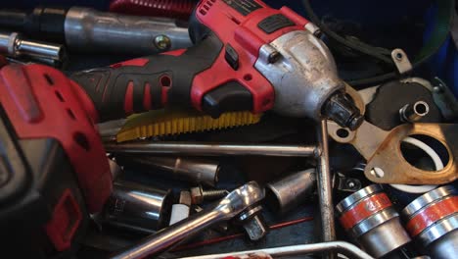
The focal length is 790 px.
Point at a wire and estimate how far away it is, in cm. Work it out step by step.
Location: (239, 234)
Endpoints: (171, 250), (312, 218)
Apparent span = √((312 − 171)² + (250 − 218)²) = 145 px
True span ≈ 12.4 cm
Distance = focal length × true span ÷ apparent span = 790 × 12.4 ÷ 145 = 67.6 cm
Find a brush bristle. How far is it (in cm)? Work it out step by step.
Location: (180, 124)
Endpoints: (119, 130), (260, 117)
Apparent span = √((260 − 119)² + (130 − 117)²) = 142 px
True span ≈ 12.4 cm
Distance = focal length × true span ÷ apparent span = 790 × 12.4 ÷ 142 = 69.0 cm
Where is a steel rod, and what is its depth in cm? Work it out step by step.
Location: (212, 148)
Endpoints: (105, 146), (316, 150)
Apparent span = √((316 − 105)² + (150 − 146)²) = 211 px
True span ≈ 18.4 cm
Distance = focal length × true span ÷ apparent span = 790 × 18.4 ÷ 211 = 68.9 cm
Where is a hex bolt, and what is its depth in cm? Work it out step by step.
Location: (206, 194)
Endpoints: (191, 195), (228, 192)
Apparent span = √((228 − 191)² + (195 − 192)²) = 37 px
True span ≈ 3.3 cm
Distance = focal length × true span ÷ apparent span = 790 × 3.3 ÷ 37 = 70.5 cm
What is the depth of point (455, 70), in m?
0.753
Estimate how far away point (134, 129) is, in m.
0.685
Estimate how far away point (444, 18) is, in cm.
75.4
